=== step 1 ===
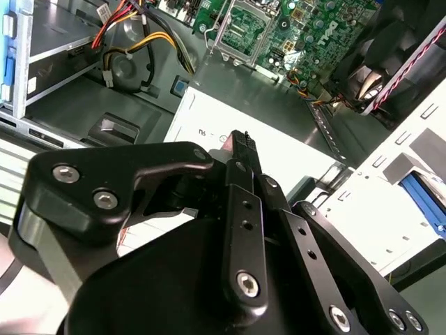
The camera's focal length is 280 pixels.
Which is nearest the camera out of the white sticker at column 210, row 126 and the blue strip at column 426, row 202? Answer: The white sticker.
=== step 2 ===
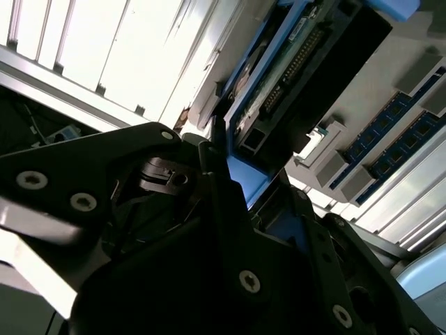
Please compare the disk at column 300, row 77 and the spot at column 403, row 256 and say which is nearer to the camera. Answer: The disk at column 300, row 77.
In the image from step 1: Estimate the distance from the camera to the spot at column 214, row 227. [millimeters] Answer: 88 millimetres.
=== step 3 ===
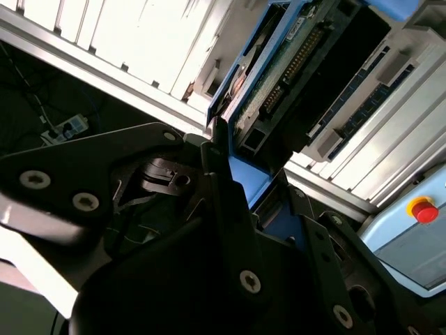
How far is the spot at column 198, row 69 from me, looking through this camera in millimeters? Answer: 329 millimetres.
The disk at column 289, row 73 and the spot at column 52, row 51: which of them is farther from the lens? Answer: The spot at column 52, row 51.
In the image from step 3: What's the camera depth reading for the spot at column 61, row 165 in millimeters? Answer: 73 millimetres.
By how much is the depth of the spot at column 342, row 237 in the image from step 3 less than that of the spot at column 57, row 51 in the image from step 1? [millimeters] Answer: 115 millimetres.
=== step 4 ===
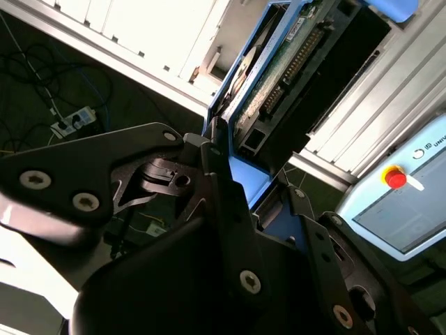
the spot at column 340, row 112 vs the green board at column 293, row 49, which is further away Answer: The spot at column 340, row 112.
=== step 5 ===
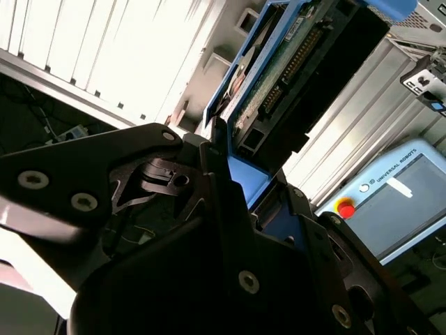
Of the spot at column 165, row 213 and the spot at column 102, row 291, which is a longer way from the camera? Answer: The spot at column 165, row 213.
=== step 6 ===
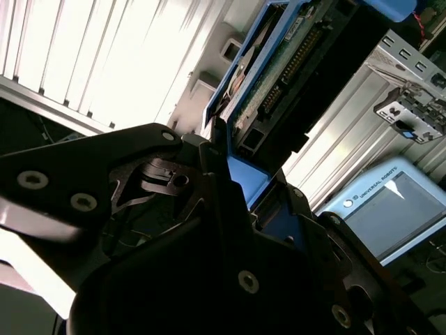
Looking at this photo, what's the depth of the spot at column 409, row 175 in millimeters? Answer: 487 millimetres.
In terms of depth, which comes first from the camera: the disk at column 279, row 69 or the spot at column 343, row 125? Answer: The disk at column 279, row 69.
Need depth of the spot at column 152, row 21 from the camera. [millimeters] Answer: 392 millimetres.
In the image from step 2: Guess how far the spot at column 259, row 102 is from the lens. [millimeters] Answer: 120 millimetres.
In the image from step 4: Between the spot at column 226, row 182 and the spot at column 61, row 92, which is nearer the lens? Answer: The spot at column 226, row 182.
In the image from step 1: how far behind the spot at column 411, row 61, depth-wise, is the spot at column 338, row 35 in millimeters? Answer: 128 millimetres.
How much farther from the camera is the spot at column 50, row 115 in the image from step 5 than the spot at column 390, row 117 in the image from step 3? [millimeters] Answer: 964 millimetres.
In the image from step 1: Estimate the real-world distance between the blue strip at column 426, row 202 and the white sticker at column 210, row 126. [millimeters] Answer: 285 millimetres.
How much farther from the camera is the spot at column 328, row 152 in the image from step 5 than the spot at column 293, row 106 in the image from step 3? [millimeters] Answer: 377 millimetres.
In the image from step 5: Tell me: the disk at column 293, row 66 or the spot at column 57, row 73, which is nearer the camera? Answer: The disk at column 293, row 66.
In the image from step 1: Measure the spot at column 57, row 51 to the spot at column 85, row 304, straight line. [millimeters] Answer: 241 millimetres.
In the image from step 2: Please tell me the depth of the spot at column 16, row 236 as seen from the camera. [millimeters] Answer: 61 millimetres.
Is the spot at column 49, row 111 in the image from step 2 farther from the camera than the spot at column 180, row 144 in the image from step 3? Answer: Yes.
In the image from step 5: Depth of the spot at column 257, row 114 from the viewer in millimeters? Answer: 130 millimetres.
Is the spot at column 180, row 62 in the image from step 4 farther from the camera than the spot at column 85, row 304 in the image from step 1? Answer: Yes.
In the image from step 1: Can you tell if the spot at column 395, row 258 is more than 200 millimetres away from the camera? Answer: Yes.
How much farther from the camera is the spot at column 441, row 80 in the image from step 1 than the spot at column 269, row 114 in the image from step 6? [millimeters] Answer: 38 millimetres.
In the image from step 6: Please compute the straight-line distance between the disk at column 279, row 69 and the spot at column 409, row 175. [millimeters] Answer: 478 millimetres.
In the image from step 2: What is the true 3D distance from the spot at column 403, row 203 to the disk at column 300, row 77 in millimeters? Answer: 295 millimetres.
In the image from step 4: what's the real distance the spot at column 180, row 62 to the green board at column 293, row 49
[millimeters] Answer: 310 millimetres.
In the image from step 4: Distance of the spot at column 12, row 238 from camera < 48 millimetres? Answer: No.
